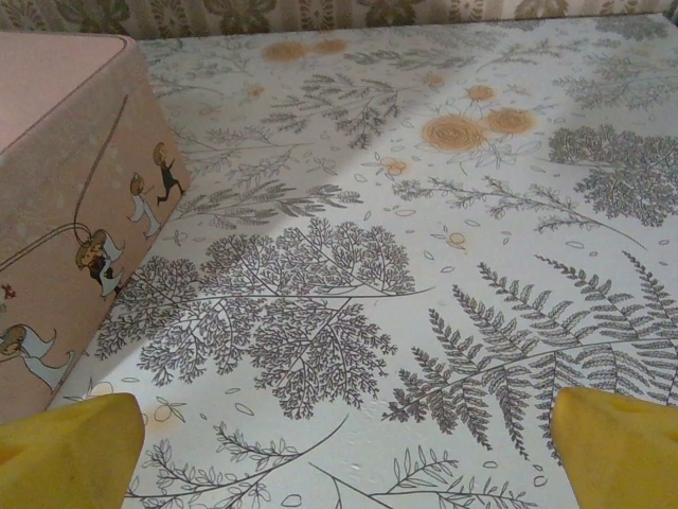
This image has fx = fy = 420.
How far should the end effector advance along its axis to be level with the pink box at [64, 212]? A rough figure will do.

Looks like 0.09 meters.

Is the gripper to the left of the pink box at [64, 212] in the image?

Nope

